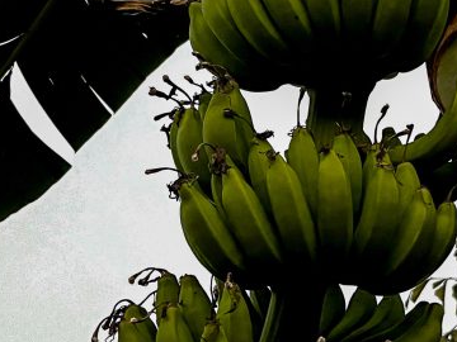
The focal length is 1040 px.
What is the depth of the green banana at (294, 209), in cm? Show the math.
Endpoints: (273, 160), (308, 264)
True size ≈ 10.3 cm
Apparent size = sqrt((308 - 273)^2 + (264 - 160)^2) = 110 px
Distance from the camera = focal length * true size / apparent size = 1040 * 10.3 / 110 = 97.4 cm
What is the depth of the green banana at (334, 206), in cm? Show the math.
Endpoints: (332, 150), (331, 263)
True size ≈ 10.9 cm
Apparent size = sqrt((332 - 331)^2 + (263 - 150)^2) = 113 px
Distance from the camera = focal length * true size / apparent size = 1040 * 10.9 / 113 = 100.3 cm
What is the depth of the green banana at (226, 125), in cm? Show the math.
Endpoints: (231, 85), (232, 161)
True size ≈ 7.9 cm
Apparent size = sqrt((232 - 231)^2 + (161 - 85)^2) = 76 px
Distance from the camera = focal length * true size / apparent size = 1040 * 7.9 / 76 = 108.1 cm
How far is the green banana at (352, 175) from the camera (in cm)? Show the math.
Endpoints: (334, 138), (359, 212)
True size ≈ 7.8 cm
Apparent size = sqrt((359 - 334)^2 + (212 - 138)^2) = 78 px
Distance from the camera = focal length * true size / apparent size = 1040 * 7.8 / 78 = 104.0 cm
